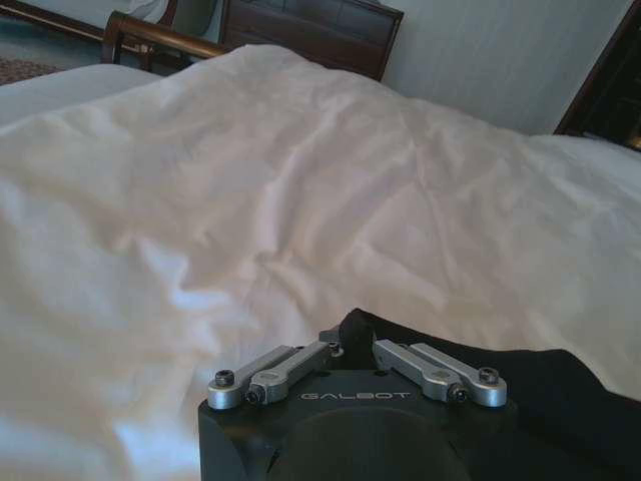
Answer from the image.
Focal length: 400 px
I want to know how far the white bed cover at pixel (x=299, y=180) is from the camera. (in m) Answer in JSON.
Answer:
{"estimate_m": 0.487}
Could you check which is nearer to the camera, point (x=158, y=387) or point (x=197, y=141)? Answer in JSON.
Answer:
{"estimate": "point (x=158, y=387)"}
I'm trying to figure out if point (x=516, y=23) or point (x=548, y=271) is closer to the camera. Which? Answer in JSON.
Answer:
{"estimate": "point (x=548, y=271)"}
I need to know: is point (x=108, y=85) nearer the camera than point (x=617, y=90) is? Answer in JSON.
Answer:
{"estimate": true}
Point (x=409, y=16) is how far from the camera (m)? Answer in JSON.
Answer:
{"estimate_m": 2.877}
